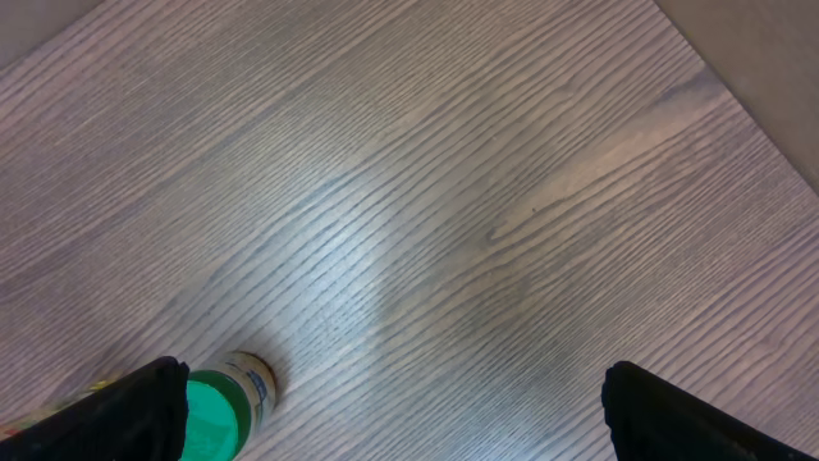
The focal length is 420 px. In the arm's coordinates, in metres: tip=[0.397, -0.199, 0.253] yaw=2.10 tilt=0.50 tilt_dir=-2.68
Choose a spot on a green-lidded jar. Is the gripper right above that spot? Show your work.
Green-lidded jar: at (232, 388)
Where the gripper would land: (395, 291)
Gap right in the picture ≈ -0.108 m
Gap up in the picture ≈ -0.060 m
Picture right, in the arm's axes = (cos(yaw), sin(yaw)) = (cos(2.10), sin(2.10)) = (-0.505, 0.863)
Picture up, in the arm's axes = (-sin(yaw), cos(yaw)) = (-0.863, -0.505)
Move = gap right × picture right + gap up × picture up = -0.108 × (-0.505, 0.863) + (-0.060) × (-0.863, -0.505) = (0.106, -0.063) m
Target = tip + move = (0.397, -0.199) + (0.106, -0.063) = (0.503, -0.262) m
Length of the move = √(0.106² + (-0.063)²) = 0.123 m
Lined up (within 0.02 m)? 0.123 ≥ 0.02, so no
